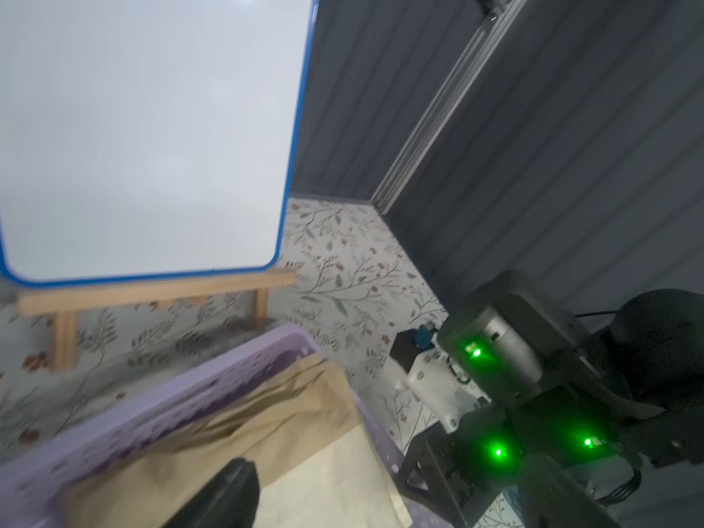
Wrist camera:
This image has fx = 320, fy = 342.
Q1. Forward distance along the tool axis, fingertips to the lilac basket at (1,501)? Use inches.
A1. 2.0

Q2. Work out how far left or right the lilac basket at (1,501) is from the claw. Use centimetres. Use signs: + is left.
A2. +21.8

